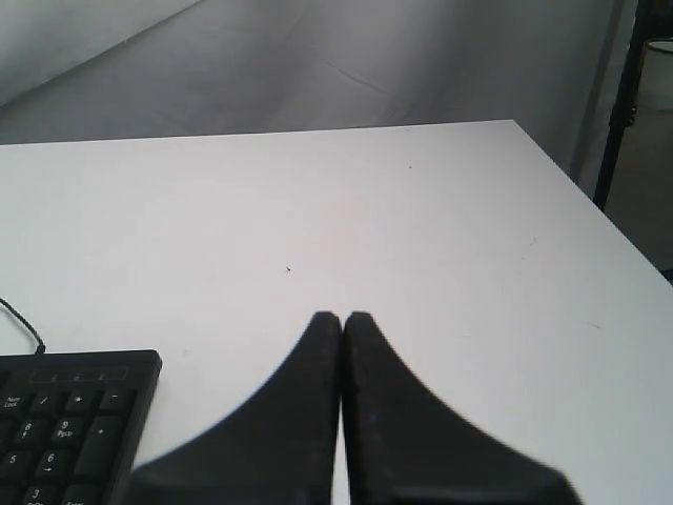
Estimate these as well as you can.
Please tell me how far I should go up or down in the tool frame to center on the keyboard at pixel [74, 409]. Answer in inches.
4.3 down
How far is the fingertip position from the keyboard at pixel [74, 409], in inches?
8.5
